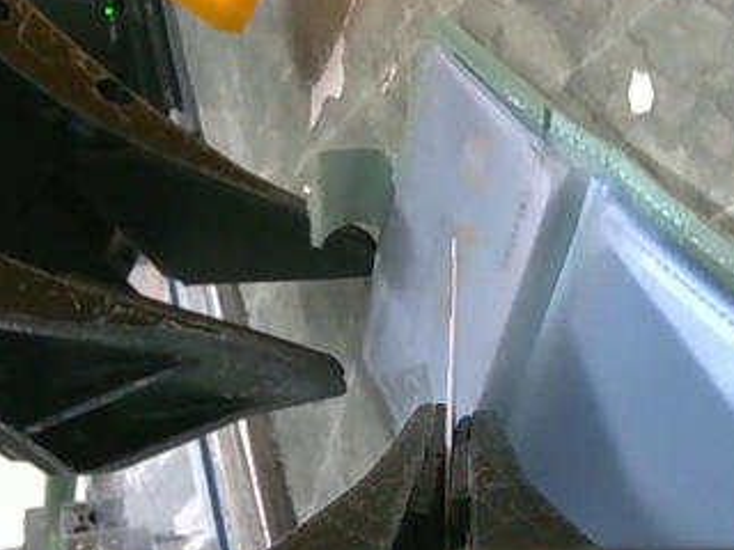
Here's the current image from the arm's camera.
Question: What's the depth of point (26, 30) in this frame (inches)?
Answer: around 9.4 inches

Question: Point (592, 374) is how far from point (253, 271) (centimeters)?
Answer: around 13.2 centimeters

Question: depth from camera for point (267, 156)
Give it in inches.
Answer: around 13.8 inches

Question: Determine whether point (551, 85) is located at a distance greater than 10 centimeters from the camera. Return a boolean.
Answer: true

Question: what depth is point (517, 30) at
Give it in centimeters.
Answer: around 18.9 centimeters

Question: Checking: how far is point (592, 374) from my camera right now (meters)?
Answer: around 0.162 meters

